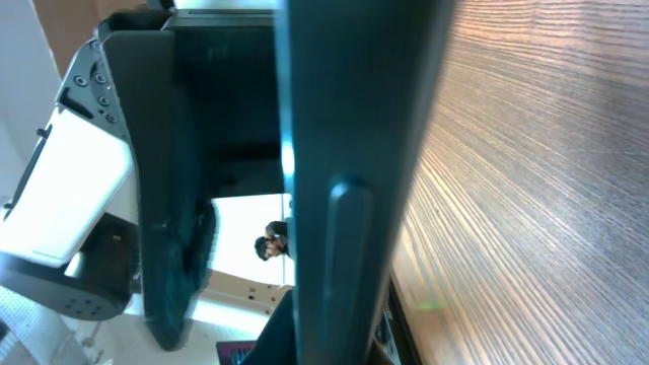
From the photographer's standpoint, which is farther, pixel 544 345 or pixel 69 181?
pixel 69 181

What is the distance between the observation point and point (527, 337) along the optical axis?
0.216m

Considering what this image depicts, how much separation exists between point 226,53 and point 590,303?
211 millimetres

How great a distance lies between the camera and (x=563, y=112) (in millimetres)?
187

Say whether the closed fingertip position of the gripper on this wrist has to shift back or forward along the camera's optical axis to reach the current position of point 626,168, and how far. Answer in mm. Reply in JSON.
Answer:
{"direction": "forward", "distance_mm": 58}

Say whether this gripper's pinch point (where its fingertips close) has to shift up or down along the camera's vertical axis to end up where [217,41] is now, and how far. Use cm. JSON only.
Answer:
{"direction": "up", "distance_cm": 7.6}

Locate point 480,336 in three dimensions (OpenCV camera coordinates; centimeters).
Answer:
(13.2, 12.8, 27.1)

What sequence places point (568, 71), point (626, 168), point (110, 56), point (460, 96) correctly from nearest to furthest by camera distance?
1. point (110, 56)
2. point (626, 168)
3. point (568, 71)
4. point (460, 96)

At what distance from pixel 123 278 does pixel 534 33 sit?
407 mm

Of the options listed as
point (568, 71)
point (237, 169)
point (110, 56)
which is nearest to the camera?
point (110, 56)

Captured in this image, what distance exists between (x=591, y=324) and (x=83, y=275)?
387mm

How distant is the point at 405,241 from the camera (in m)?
0.447

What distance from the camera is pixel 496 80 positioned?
0.814ft

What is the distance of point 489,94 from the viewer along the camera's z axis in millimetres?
257

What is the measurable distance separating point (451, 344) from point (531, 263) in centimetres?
15.2

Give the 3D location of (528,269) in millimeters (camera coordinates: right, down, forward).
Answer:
(137, 58, 216)

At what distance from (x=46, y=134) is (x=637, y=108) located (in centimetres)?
32.6

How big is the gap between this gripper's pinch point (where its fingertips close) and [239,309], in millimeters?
327

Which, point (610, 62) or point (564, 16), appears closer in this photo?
point (610, 62)

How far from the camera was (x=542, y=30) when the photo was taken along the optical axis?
0.202m

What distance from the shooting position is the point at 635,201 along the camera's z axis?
0.148m

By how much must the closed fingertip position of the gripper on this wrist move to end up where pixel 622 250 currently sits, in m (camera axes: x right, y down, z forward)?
(0.143, -0.002, 0.060)

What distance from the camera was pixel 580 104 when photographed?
17.6 centimetres

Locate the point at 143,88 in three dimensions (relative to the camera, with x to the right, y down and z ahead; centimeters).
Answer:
(-4.5, -2.4, 8.3)

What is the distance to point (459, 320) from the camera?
0.998 ft

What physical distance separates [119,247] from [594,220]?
39.7 cm

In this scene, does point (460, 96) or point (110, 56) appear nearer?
point (110, 56)
